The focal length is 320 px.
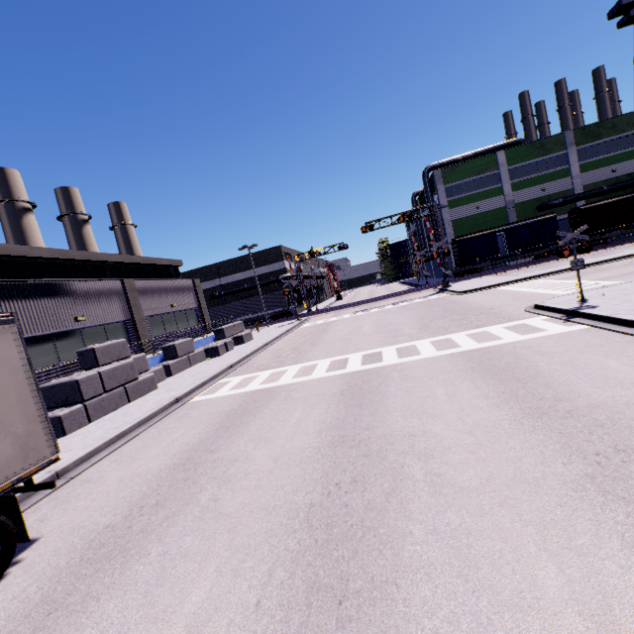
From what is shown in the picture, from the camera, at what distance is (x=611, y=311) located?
10.2 m

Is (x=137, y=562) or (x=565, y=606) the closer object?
(x=565, y=606)

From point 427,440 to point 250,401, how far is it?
21.8ft

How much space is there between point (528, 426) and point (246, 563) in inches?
195

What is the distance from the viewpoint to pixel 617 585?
9.14ft

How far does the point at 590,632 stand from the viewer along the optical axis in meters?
2.51

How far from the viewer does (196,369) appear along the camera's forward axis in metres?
19.2

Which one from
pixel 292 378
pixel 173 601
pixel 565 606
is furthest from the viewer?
pixel 292 378

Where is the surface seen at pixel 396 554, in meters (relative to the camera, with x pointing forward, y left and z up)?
(3.63, -0.91, -2.72)

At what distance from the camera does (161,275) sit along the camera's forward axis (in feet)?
121

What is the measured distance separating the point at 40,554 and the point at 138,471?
2.31 m

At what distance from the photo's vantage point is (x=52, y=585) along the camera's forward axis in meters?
4.45

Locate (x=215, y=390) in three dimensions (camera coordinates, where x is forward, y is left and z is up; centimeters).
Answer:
(1365, 437, -318)

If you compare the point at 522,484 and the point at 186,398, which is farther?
the point at 186,398

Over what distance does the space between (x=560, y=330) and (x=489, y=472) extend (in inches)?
322

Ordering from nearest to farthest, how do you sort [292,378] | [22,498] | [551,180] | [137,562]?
[137,562] < [22,498] < [292,378] < [551,180]

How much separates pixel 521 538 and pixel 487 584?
72 centimetres

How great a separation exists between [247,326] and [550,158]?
46603 millimetres

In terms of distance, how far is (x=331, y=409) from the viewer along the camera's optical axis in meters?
8.40

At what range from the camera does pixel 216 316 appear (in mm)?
46438

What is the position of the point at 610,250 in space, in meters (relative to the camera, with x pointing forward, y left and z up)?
(32.16, -29.79, 6.78)

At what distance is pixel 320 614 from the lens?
3.16m

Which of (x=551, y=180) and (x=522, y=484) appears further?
(x=551, y=180)
